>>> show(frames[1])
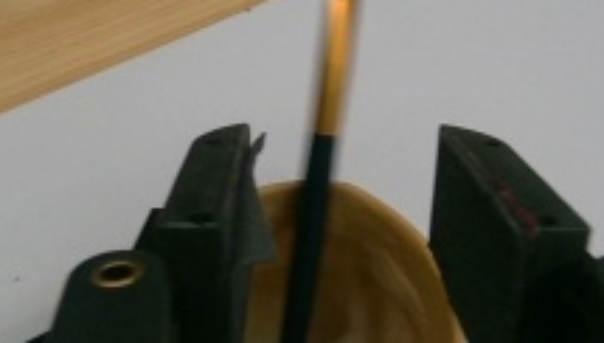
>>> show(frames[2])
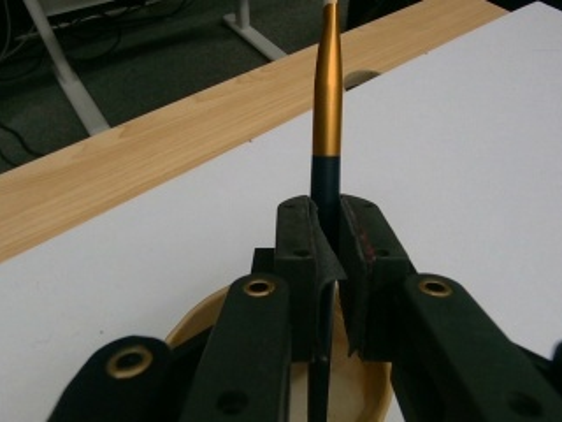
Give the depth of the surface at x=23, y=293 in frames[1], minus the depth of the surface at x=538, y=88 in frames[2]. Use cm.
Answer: -12.2 cm.
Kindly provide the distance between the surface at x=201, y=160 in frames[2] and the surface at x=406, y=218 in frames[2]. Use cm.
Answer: 16.3 cm.
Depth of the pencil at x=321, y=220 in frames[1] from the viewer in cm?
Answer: 14.0 cm.
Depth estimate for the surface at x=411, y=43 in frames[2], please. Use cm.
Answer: 41.0 cm.
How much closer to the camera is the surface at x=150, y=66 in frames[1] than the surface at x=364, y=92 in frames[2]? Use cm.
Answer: 5.3 cm.
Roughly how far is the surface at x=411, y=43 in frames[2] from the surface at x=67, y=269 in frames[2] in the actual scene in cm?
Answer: 39.2 cm.
